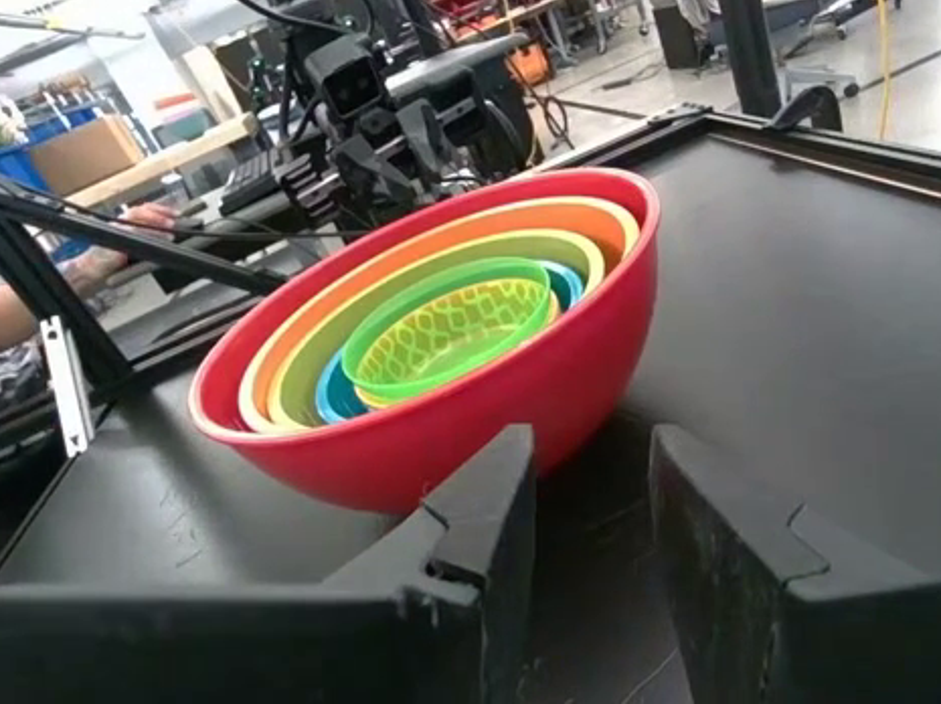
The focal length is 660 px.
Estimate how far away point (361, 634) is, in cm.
3.5
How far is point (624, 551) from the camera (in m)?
0.286
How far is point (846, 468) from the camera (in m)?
0.287
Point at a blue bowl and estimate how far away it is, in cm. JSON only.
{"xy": [334, 403], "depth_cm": 34.6}
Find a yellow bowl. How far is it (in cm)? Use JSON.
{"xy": [563, 247], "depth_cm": 37.4}
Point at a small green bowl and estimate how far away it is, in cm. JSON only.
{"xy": [468, 312], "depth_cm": 40.0}
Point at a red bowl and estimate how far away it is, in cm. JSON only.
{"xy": [369, 462], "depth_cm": 25.2}
